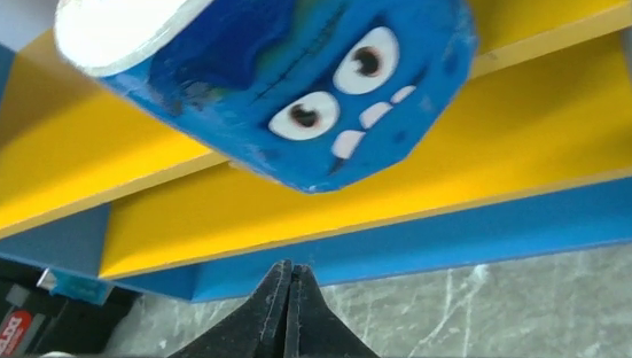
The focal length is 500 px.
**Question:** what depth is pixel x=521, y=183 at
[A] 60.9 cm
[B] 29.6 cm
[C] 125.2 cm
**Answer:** B

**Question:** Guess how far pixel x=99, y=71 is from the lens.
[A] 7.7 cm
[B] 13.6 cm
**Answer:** B

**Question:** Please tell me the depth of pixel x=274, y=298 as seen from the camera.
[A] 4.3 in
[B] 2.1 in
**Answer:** A

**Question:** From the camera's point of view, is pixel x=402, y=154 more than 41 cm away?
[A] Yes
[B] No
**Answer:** B

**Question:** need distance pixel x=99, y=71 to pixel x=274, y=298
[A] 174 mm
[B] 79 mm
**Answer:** B

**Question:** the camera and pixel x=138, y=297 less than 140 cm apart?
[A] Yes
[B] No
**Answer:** A

